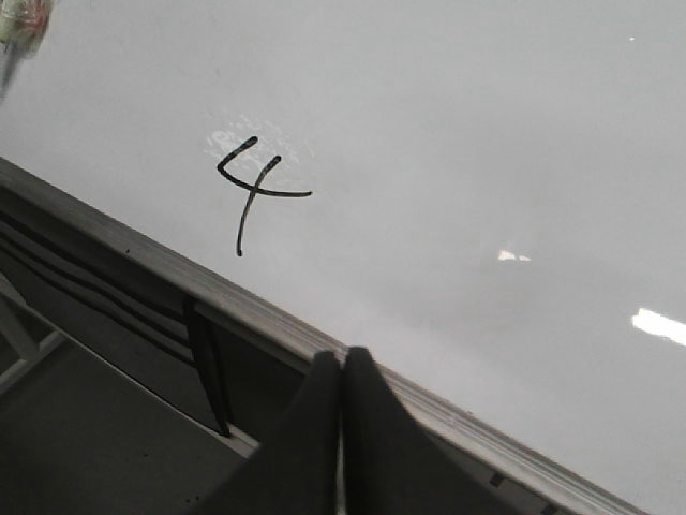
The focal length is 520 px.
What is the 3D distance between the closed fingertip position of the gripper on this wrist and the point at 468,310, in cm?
17.6

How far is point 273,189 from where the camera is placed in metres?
0.32

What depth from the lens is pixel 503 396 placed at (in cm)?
27.8

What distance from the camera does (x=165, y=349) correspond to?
0.55 meters

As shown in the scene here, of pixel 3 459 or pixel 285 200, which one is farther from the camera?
pixel 3 459

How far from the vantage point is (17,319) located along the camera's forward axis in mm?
1054

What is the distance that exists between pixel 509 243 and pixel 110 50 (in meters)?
0.29

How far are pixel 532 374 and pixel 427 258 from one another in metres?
0.08

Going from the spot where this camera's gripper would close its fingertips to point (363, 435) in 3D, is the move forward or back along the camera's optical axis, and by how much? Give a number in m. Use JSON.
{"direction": "back", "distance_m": 0.037}

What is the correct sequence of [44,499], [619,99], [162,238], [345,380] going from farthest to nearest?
[44,499] → [162,238] → [619,99] → [345,380]

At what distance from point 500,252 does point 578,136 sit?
0.219 feet

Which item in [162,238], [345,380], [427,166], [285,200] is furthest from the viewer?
[162,238]

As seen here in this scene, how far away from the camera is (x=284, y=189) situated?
320 millimetres

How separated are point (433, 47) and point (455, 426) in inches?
7.97

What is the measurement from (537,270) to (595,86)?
0.09 meters

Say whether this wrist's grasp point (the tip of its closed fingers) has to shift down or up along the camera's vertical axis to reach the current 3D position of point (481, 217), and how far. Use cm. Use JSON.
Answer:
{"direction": "up", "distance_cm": 4.7}

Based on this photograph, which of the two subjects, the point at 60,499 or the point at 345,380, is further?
the point at 60,499

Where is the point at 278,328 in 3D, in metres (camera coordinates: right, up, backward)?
(-0.043, -0.051, -0.324)

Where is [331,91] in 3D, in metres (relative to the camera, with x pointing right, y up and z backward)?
(-0.009, 0.089, -0.303)

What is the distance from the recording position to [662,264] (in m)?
0.24

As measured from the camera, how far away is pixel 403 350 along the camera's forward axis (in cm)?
29.8

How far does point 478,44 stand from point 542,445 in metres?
0.21

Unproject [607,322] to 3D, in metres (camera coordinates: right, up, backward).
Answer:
(0.125, -0.037, -0.254)

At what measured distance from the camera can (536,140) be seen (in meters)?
0.26

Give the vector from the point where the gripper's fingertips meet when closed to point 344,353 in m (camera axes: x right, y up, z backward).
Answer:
(-0.002, -0.032, -0.194)

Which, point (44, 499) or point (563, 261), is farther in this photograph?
point (44, 499)

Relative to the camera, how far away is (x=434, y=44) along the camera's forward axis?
27.5cm
